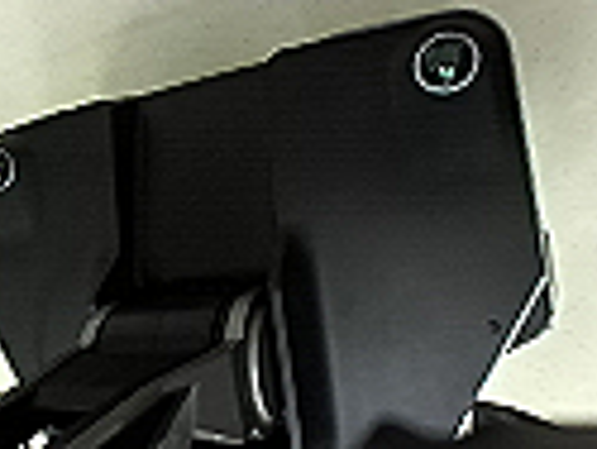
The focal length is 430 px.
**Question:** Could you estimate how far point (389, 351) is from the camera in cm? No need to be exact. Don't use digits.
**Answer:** Forty centimetres.

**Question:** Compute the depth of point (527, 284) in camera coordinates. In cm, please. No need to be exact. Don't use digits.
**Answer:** Thirty-eight centimetres.

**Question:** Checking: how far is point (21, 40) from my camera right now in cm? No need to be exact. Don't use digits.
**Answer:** Eighty-four centimetres.

